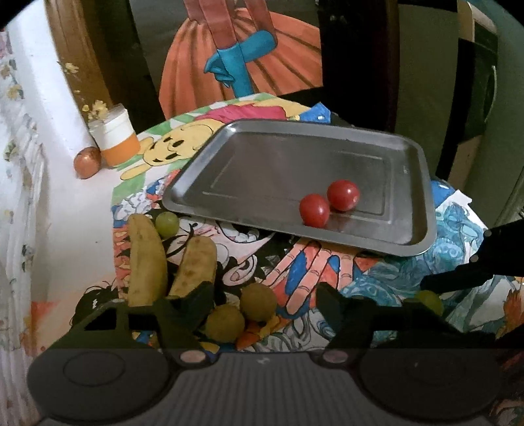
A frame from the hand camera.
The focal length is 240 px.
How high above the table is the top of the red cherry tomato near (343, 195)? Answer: Its top is 2.7 cm up.
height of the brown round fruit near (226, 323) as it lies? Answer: I'd say 2.4 cm.
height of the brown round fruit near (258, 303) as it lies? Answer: It stands 2.2 cm high.
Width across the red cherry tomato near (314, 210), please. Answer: Close to 2.6 cm.
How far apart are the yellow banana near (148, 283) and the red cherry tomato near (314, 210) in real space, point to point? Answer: Around 14.9 cm.
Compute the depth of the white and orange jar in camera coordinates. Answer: It's 35.3 cm away.
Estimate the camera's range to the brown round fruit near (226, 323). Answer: I'd say 14.6 cm.
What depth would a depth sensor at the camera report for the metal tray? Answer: 28.4 cm or so.
